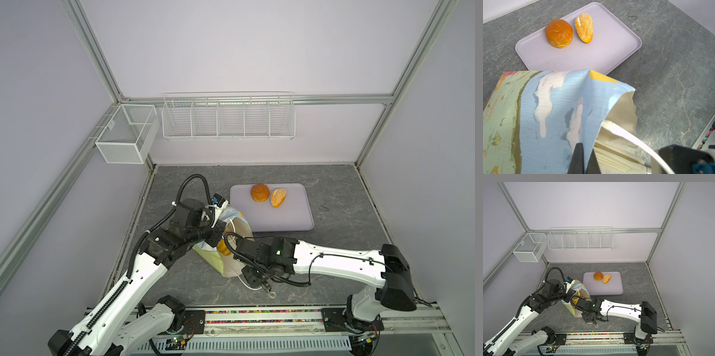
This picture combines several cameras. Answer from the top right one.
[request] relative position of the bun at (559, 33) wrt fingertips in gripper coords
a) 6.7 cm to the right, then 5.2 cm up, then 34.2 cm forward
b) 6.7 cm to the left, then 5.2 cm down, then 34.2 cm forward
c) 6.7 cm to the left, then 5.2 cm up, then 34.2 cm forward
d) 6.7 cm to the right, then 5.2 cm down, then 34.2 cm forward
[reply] c
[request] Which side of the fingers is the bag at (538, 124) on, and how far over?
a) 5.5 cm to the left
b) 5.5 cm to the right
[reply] a
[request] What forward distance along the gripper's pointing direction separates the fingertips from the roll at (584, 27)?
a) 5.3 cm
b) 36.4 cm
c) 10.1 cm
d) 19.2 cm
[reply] b
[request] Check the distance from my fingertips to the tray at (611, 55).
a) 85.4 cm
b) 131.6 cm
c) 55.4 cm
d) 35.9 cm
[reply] d
